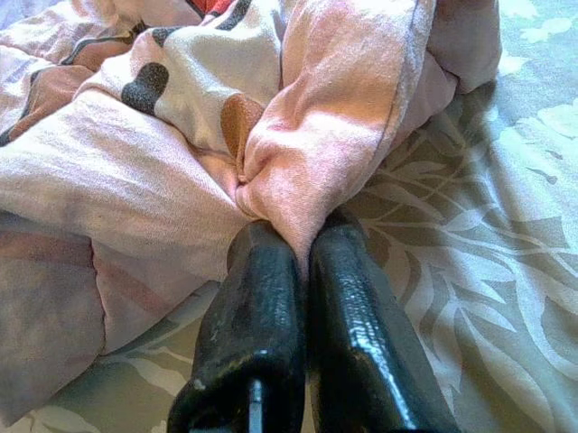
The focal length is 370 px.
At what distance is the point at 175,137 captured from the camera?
0.375 feet

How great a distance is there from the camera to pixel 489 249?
0.17 meters

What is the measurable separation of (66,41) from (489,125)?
0.941 feet

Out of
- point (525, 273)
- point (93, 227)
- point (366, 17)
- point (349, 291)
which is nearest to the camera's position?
point (349, 291)

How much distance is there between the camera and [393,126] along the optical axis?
88 millimetres

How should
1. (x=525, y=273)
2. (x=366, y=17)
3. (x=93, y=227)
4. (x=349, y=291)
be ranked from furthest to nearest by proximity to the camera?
(x=525, y=273)
(x=93, y=227)
(x=366, y=17)
(x=349, y=291)

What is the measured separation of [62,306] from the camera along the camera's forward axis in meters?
0.14

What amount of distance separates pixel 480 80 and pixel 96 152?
19.3cm

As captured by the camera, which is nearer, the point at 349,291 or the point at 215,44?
the point at 349,291

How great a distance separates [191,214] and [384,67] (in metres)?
0.07

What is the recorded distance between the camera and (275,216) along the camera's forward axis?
0.08m

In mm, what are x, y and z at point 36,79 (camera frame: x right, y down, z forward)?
(-157, -87, 228)

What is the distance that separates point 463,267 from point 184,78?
0.15 metres

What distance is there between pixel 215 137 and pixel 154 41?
0.133 ft

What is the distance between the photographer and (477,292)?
16.6 cm

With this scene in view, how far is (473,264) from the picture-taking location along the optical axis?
0.17m

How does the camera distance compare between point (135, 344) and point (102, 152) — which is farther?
point (135, 344)

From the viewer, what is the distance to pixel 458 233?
18.0 cm

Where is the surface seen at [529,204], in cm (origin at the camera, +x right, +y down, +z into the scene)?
(12.6, -0.6, 18.3)

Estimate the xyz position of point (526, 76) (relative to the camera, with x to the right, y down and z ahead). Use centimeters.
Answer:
(15.1, -8.7, 22.1)

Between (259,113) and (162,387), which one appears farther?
(162,387)

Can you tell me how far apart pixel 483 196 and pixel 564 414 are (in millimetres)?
101

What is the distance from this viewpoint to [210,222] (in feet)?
0.34
